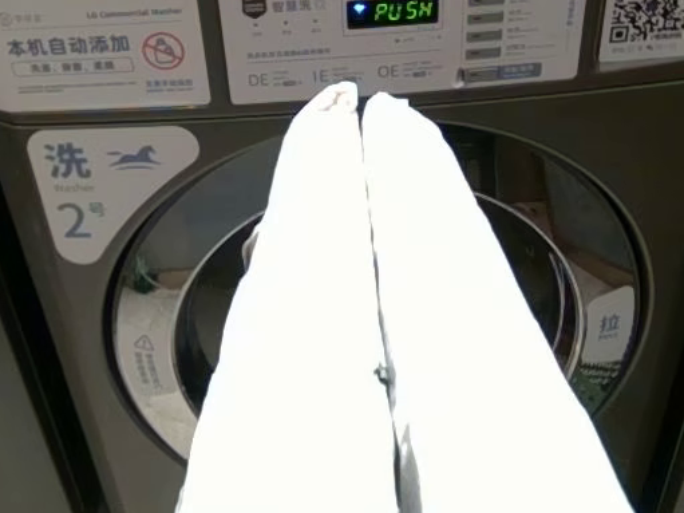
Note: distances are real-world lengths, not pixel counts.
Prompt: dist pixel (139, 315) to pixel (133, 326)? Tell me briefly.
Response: Straight line: 0.7 inches.

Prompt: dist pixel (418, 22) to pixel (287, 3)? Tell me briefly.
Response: Straight line: 4.1 inches.

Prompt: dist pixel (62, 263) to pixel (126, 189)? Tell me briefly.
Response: Straight line: 4.6 inches.

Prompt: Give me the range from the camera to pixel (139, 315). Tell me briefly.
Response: The depth is 34.7 inches.

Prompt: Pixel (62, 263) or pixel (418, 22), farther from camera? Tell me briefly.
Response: It's pixel (62, 263).

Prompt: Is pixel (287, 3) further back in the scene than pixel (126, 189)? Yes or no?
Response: No

